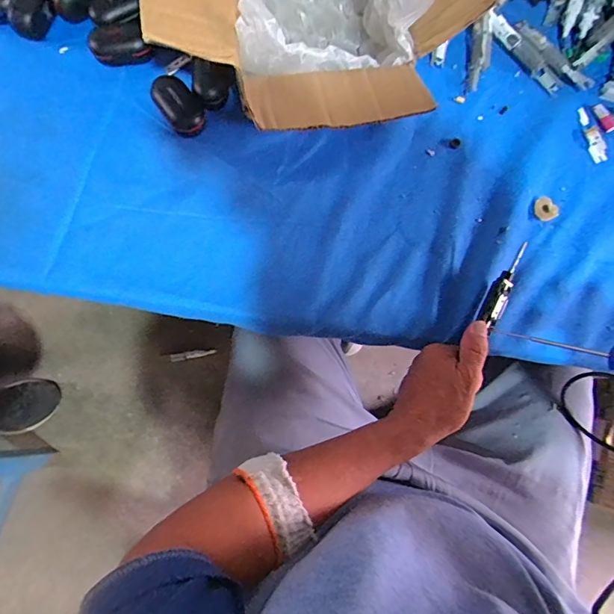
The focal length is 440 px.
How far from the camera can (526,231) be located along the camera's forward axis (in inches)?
17.64

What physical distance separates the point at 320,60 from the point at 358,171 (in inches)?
4.75

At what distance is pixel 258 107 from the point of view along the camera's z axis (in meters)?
0.335

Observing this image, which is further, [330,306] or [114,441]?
[114,441]

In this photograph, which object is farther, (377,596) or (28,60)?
(28,60)

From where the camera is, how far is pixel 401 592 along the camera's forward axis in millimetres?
280

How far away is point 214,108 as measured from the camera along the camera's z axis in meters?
0.460

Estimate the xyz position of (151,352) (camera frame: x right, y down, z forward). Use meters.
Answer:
(-0.362, 0.105, 1.030)

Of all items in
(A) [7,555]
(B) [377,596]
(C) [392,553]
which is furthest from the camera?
(A) [7,555]

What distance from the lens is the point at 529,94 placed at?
1.588 feet

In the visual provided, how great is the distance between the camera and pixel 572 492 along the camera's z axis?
0.499 meters

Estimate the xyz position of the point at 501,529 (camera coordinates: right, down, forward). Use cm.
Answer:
(19.8, 22.7, 45.1)

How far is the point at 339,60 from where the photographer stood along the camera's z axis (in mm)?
375

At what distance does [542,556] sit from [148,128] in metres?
0.603

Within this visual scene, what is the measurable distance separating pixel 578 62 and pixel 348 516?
1.652ft

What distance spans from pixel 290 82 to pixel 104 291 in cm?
26.3

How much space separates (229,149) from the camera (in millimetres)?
460

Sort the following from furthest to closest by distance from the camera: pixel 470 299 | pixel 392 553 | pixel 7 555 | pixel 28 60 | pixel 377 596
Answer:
pixel 7 555 → pixel 28 60 → pixel 470 299 → pixel 392 553 → pixel 377 596

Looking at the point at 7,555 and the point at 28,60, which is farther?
the point at 7,555

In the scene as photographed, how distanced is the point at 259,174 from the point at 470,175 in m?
0.220

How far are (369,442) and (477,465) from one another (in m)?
0.225

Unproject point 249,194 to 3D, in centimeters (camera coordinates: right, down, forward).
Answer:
(-5.9, -11.5, 45.4)

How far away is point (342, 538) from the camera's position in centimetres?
30.0
